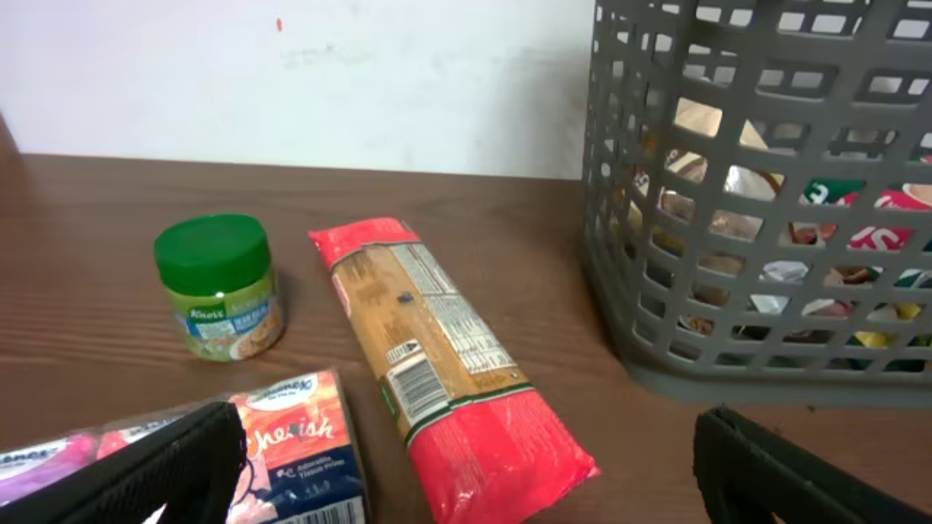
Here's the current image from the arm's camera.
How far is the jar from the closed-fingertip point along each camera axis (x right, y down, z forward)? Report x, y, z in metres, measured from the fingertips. -0.158, -0.043, 0.195
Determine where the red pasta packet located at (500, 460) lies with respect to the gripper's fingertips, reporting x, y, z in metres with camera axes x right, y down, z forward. 0.016, 0.066, 0.143
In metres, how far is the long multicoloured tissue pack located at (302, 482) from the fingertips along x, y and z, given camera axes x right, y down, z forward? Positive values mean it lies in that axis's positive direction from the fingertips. -0.071, 0.060, 0.106
